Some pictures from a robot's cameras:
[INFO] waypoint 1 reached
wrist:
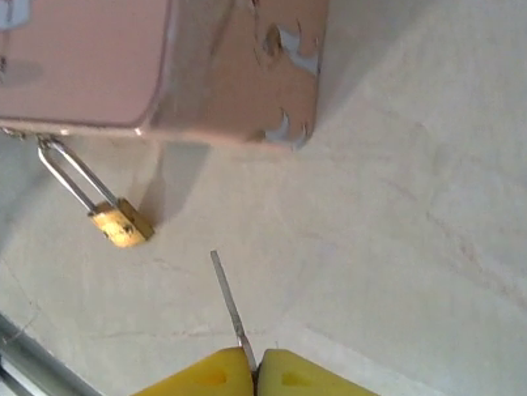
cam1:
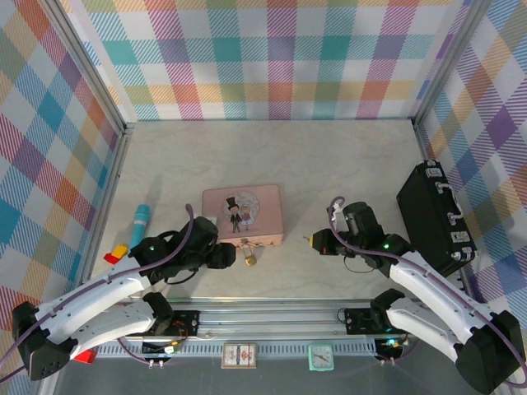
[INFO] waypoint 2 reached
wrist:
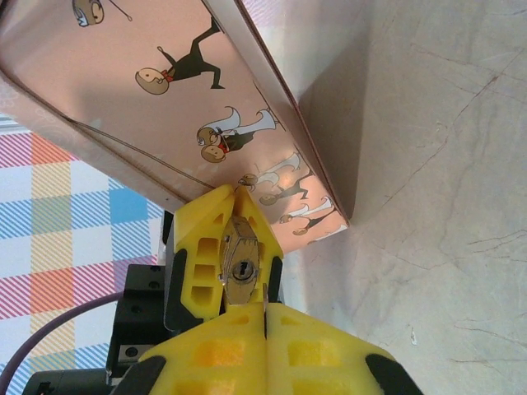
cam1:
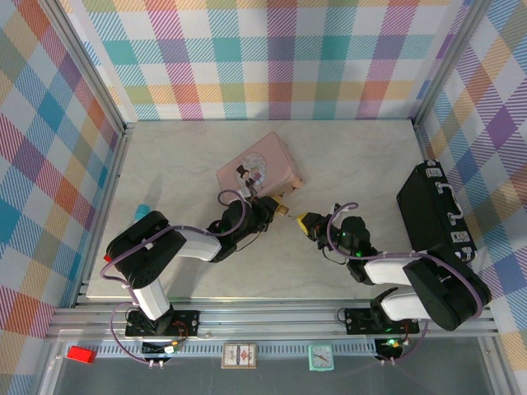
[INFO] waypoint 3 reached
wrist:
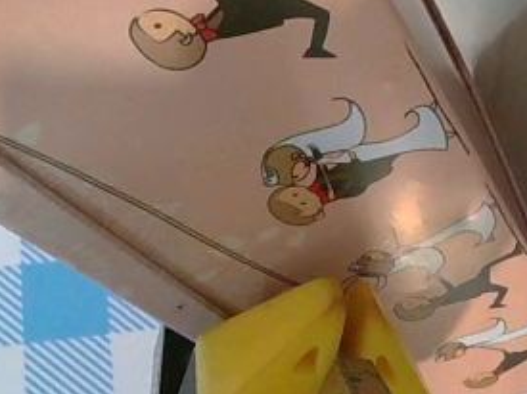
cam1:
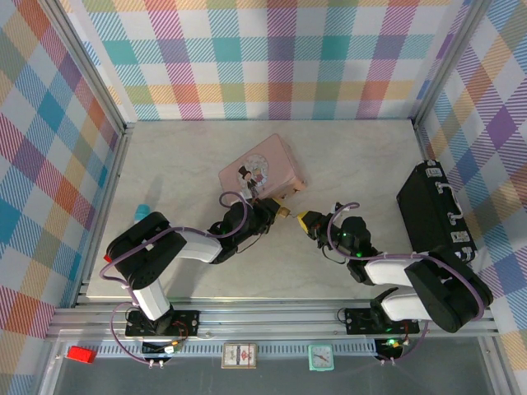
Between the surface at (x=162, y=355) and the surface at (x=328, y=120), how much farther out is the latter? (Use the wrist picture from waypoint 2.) Roughly 22.7 cm.
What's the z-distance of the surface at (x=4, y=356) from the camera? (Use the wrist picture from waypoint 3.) Its depth is about 79.3 cm.
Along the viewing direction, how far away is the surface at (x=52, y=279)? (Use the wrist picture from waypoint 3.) Around 82.7 cm.
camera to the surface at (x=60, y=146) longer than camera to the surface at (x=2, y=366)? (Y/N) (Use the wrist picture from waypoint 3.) N
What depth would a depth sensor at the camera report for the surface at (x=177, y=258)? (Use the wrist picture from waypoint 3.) Around 15.8 cm.
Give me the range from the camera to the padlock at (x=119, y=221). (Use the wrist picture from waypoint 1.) I'd estimate 27.0 cm.
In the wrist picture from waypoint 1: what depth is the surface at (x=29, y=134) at Looks like 36.5 cm.
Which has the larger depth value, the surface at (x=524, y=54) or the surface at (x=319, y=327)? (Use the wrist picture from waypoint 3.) Looks like the surface at (x=524, y=54).
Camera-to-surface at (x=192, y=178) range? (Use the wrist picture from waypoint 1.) 26.4 cm from the camera.
